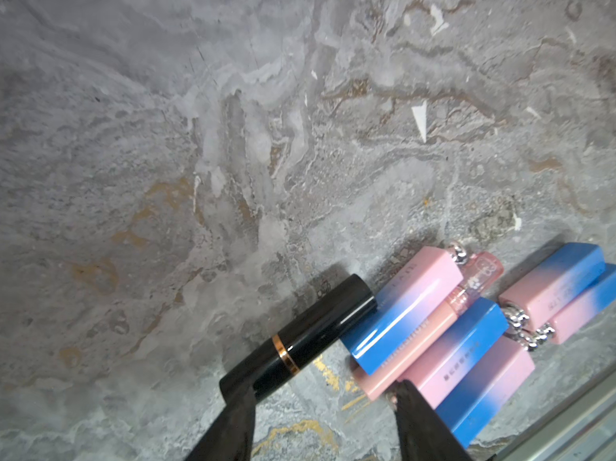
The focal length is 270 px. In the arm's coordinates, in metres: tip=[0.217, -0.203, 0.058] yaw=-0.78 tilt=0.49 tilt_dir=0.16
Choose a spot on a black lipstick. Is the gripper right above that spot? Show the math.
Black lipstick: pixel (306, 340)
Where the gripper would land: (311, 361)
Offset right in the image ≈ -0.002 m
Offset up in the image ≈ 0.009 m
Image right, in the arm's axes = (cos(yaw), sin(yaw)) = (cos(-0.78), sin(-0.78)) = (0.711, -0.703)
Image up, in the arm's axes = (-sin(yaw), cos(yaw)) = (0.703, 0.711)
Move = offset right × image right + offset up × image up = -0.002 × (0.711, -0.703) + 0.009 × (0.703, 0.711) = (0.005, 0.008) m
Target = tip + move = (0.217, -0.203) + (0.005, 0.008) = (0.222, -0.195) m
Length of the move = √(0.005² + 0.008²) = 0.009 m
Lined up (within 0.02 m)? 0.009 < 0.02, so yes
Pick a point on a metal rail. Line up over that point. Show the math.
Metal rail: pixel (594, 402)
Where the gripper would land: (311, 361)
Offset right in the image ≈ 0.246 m
Offset up in the image ≈ -0.083 m
Image right, in the arm's axes = (cos(yaw), sin(yaw)) = (cos(-0.78), sin(-0.78)) = (0.711, -0.703)
Image up, in the arm's axes = (-sin(yaw), cos(yaw)) = (0.703, 0.711)
Move = offset right × image right + offset up × image up = 0.246 × (0.711, -0.703) + (-0.083) × (0.703, 0.711) = (0.117, -0.232) m
Target = tip + move = (0.217, -0.203) + (0.117, -0.232) = (0.334, -0.435) m
Length of the move = √(0.117² + (-0.232)²) = 0.260 m
Lined up to begin with (within 0.02 m)? 0.260 ≥ 0.02, so no
